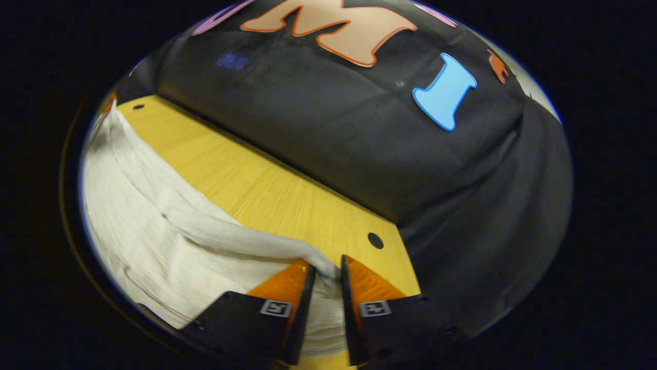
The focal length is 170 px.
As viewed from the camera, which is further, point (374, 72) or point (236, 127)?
point (236, 127)

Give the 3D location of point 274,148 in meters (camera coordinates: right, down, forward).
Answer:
(-0.133, -0.113, 0.376)

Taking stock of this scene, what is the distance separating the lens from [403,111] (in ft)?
1.047

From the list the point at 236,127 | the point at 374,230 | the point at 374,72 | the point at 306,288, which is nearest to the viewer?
the point at 306,288

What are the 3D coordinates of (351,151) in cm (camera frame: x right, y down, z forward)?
(5.3, -10.3, 38.4)

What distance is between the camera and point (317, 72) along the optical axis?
258mm

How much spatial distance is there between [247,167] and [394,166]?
1.209 feet

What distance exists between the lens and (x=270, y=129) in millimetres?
337

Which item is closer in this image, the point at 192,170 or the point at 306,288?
the point at 306,288

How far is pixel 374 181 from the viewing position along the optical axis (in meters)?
0.445

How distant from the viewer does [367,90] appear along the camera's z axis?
11.30 inches

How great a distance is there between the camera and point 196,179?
20.2 cm

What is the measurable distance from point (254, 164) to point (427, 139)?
1.463 ft

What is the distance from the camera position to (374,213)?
52.3cm

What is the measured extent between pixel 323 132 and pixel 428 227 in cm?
59.3

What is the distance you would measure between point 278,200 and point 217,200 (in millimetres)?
122

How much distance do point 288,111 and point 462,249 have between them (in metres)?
0.823

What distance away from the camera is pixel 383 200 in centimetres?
49.3

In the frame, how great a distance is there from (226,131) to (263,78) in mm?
200

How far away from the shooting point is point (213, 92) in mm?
261

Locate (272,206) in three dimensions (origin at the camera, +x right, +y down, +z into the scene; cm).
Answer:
(-10.1, 3.6, 27.8)

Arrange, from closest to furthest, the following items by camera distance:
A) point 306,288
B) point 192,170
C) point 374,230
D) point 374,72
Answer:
1. point 306,288
2. point 192,170
3. point 374,72
4. point 374,230
